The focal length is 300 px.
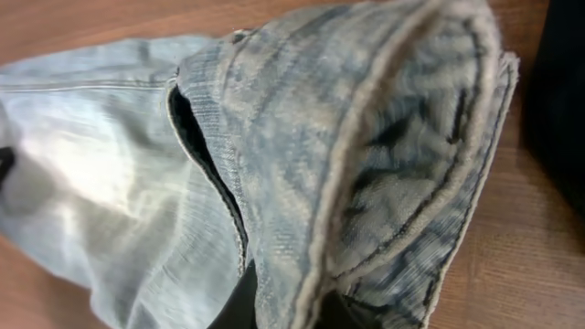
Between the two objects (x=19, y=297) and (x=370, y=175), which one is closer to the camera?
(x=370, y=175)

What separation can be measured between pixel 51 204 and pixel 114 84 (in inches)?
6.56

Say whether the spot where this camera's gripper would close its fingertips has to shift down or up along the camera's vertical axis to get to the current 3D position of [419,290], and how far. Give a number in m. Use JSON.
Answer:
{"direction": "down", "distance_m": 0.039}

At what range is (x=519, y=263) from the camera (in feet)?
0.512

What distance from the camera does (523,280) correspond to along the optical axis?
156 millimetres

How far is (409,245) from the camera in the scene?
163mm

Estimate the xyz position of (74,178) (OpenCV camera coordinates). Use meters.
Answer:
(-0.228, 0.016, 0.312)

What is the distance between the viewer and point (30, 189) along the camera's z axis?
34.3 centimetres

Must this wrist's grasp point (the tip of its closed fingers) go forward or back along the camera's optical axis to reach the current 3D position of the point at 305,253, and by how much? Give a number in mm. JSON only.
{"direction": "back", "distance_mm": 21}

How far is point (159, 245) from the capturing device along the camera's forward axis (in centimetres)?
26.4

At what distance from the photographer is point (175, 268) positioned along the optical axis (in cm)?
25.5

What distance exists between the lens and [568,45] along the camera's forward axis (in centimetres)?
12.9

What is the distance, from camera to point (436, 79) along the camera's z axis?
15.4 cm

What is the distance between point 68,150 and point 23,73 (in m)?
0.116

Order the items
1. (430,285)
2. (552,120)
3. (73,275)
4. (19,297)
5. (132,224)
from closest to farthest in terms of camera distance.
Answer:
(552,120) → (430,285) → (132,224) → (73,275) → (19,297)

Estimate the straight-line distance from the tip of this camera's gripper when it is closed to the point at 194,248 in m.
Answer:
0.175

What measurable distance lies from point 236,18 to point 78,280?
316 millimetres

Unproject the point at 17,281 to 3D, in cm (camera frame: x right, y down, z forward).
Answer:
(-34.7, 15.1, 37.5)

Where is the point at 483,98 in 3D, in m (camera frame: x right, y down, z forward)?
(0.099, -0.034, 0.151)

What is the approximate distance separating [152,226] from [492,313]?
0.261 m

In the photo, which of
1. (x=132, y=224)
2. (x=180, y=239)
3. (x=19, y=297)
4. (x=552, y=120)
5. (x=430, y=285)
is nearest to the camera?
(x=552, y=120)

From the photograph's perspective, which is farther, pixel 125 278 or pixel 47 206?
pixel 47 206

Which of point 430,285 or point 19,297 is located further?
point 19,297

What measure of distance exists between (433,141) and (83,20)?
1.093 ft

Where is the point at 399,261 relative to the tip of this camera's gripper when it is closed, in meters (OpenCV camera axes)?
(0.062, 0.020, 0.070)

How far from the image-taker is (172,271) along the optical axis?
256mm
